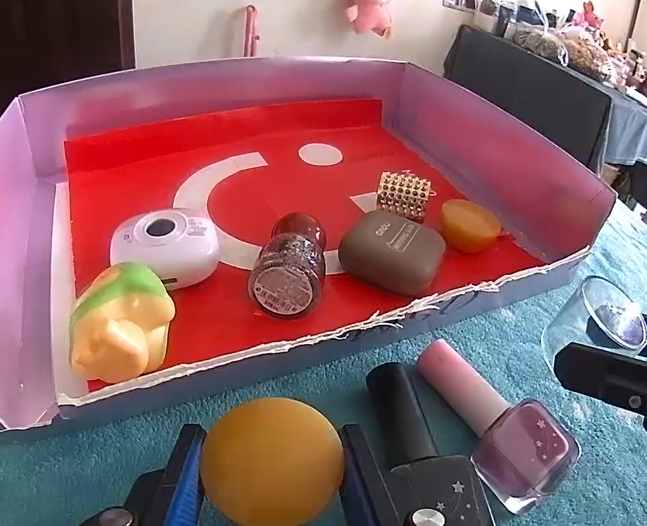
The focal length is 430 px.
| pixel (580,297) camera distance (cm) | 14.4 |
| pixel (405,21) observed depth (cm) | 126.8 |
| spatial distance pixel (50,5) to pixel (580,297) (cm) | 97.6 |
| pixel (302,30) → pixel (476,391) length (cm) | 127.1 |
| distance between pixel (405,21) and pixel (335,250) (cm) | 135.3 |
